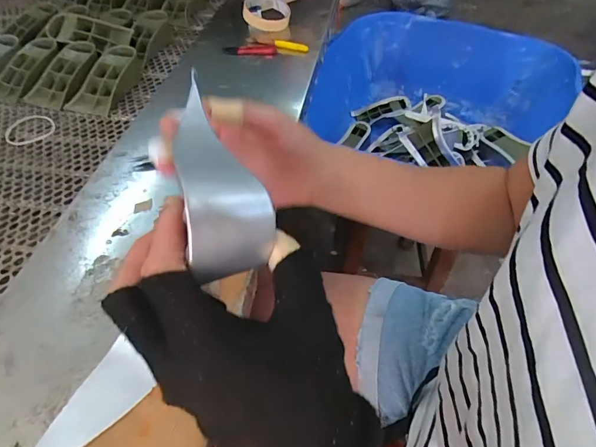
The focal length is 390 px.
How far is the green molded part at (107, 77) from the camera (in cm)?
64.3
